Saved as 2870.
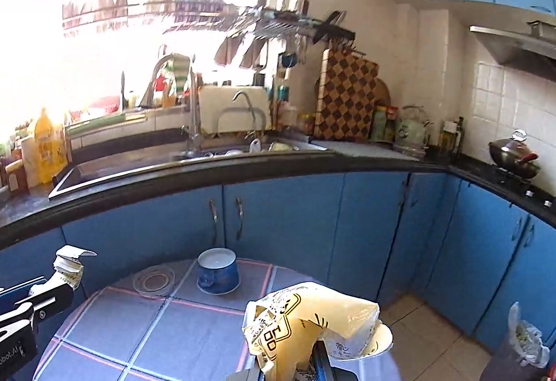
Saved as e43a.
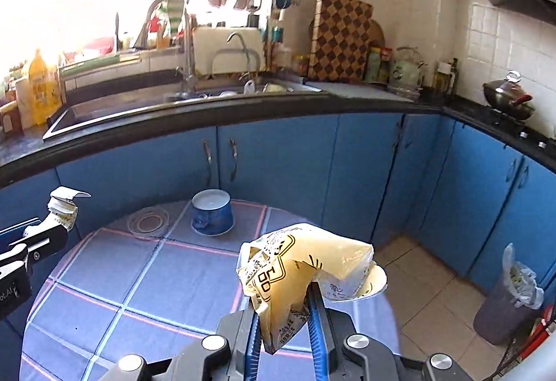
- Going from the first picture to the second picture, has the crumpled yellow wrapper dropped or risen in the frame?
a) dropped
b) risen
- b) risen
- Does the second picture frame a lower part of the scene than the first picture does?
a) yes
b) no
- a) yes
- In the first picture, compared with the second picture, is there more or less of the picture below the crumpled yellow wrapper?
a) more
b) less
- b) less
